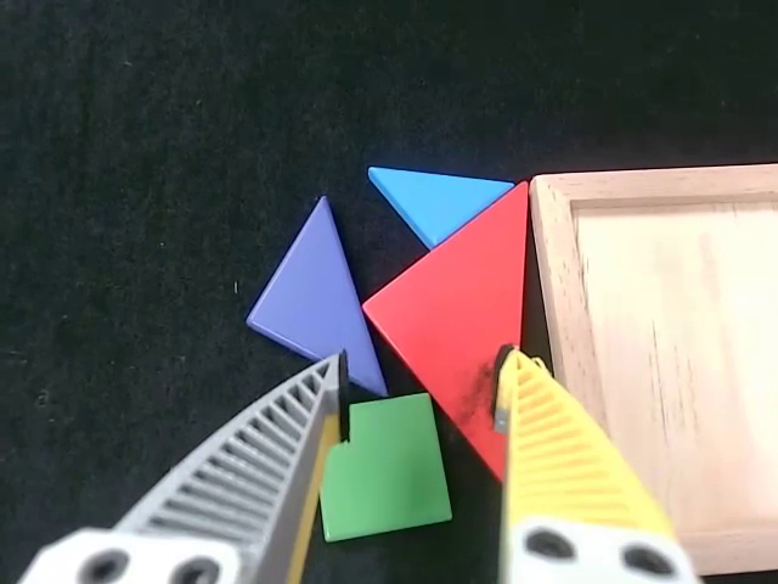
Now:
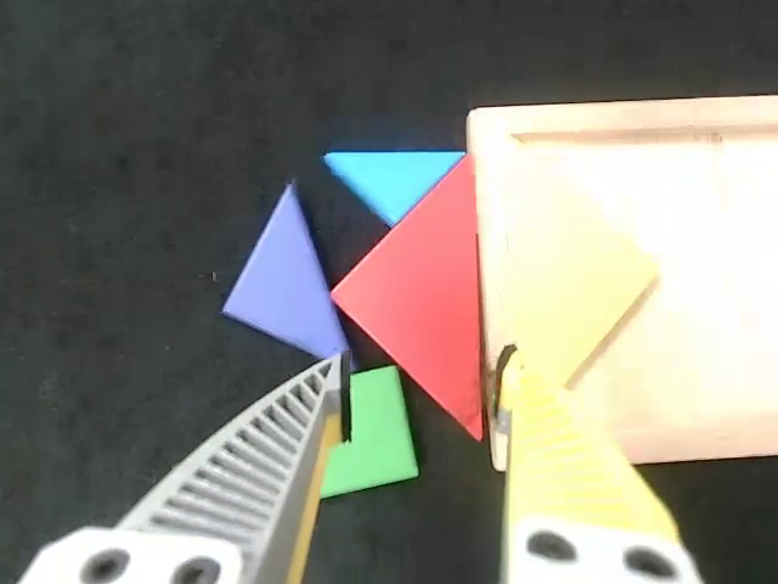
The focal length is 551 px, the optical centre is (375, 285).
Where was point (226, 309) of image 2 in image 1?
[250, 320]
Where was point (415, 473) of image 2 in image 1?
[448, 517]
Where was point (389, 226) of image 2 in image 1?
[428, 248]
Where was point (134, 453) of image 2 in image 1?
[134, 475]
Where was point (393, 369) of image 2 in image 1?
[425, 397]
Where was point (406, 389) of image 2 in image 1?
[439, 422]
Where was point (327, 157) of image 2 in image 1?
[368, 171]
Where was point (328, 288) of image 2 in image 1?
[360, 303]
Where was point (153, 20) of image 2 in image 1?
[198, 32]
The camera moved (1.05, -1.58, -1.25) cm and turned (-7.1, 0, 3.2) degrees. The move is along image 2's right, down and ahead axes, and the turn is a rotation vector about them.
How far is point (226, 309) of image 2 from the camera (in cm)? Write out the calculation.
Match in image 1: (250, 320)
Lens distortion: small
With the camera's turn undone = (250, 320) rotated by (7.1, 0, -3.2) degrees = (250, 259)
Disparity in y = 259 - 309 = -50 px
Pixels from centre = 259 - 285 = -26 px
Depth = (focal length * move down - pixels from centre * move ahead) / disparity = (551 * (-1.58) - (-26) * (-1.25)) / (-50) = (-870.58 - 32.5) / (-50) = -903.08 / (-50) = 18.1 cm
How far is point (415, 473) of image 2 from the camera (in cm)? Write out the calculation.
Match in image 1: (448, 517)
Lens distortion: small
With the camera's turn undone = (448, 517) rotated by (7.1, 0, -3.2) degrees = (455, 436)
Disparity in x = 455 - 415 = 40 px
Pixels from centre = 455 - 375 = 80 px
Depth = (focal length * move right - pixels from centre * move ahead) / disparity = (551 * 1.05 - 80 * (-1.25)) / 40 = (578.55 - (-100)) / 40 = 678.55 / 40 = 17.0 cm
